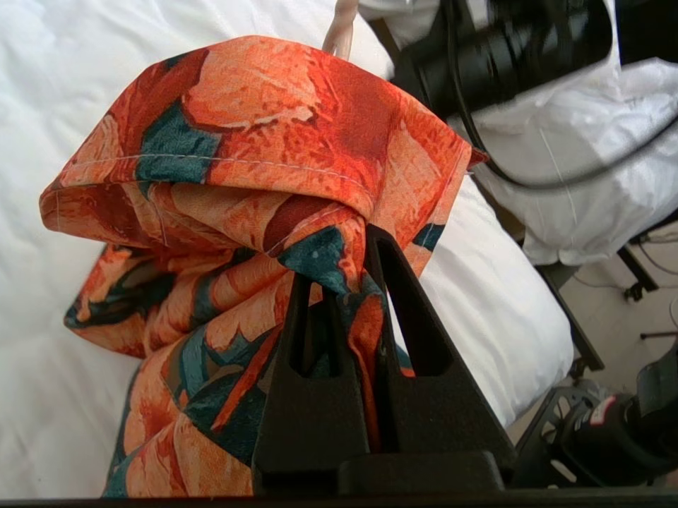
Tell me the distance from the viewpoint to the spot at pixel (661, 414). around 45.2cm
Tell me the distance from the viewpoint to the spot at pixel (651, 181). around 108.5cm
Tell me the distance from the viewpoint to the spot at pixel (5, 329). around 32.9cm
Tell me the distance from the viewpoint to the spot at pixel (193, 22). around 53.7cm
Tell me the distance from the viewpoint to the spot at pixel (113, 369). around 35.1cm
